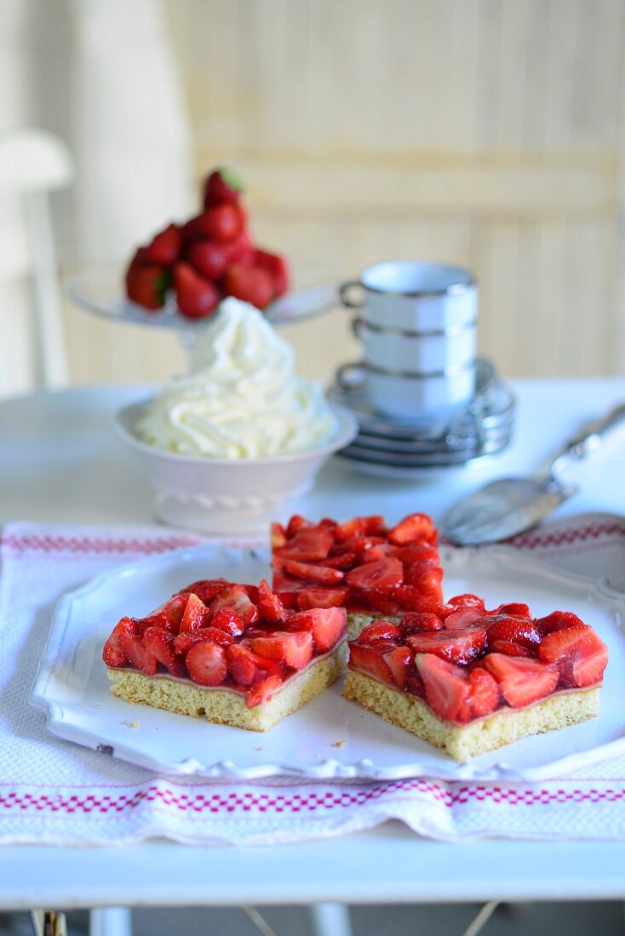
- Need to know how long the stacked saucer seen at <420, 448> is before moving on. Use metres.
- About 0.117 m
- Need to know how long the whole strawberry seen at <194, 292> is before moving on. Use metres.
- About 0.041 m
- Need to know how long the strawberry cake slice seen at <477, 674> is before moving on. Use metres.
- About 0.127 m
